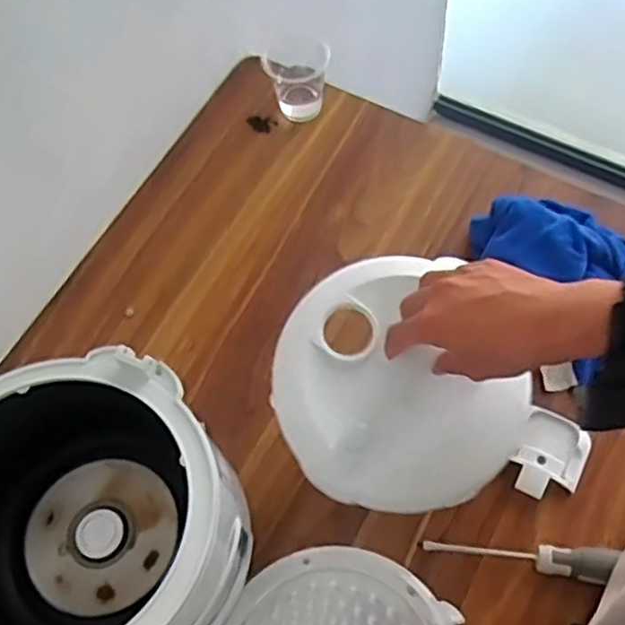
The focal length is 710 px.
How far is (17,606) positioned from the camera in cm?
53.4

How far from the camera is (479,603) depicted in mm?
566

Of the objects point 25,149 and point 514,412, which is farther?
point 25,149

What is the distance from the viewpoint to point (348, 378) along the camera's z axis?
0.54 metres

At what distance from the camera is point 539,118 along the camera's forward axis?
1.60 metres

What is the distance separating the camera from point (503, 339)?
440 mm

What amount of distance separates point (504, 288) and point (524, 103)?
1.29 meters

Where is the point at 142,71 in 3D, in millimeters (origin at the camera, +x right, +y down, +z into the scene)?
(-191, -273, 824)

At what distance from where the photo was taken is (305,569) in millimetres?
572

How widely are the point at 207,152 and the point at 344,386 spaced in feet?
1.24

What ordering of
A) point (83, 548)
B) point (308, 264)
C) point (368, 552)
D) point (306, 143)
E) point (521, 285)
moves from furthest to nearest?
point (306, 143)
point (308, 264)
point (368, 552)
point (83, 548)
point (521, 285)

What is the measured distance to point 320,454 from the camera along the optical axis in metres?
0.53

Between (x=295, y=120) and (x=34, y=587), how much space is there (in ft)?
1.78

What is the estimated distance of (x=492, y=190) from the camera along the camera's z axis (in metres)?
0.73

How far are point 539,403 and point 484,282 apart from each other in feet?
0.72

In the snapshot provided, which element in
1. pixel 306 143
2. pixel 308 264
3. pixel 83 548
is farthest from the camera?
pixel 306 143

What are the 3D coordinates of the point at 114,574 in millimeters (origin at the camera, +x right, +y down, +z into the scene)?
(-145, 193, 526)

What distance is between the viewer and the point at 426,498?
52.5 centimetres

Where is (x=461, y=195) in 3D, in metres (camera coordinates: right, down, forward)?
(0.159, -0.125, 0.748)

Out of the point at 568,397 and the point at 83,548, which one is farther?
the point at 568,397

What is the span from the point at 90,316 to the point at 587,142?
4.146ft

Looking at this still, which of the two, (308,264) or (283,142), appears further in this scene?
(283,142)

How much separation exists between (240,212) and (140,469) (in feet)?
1.02
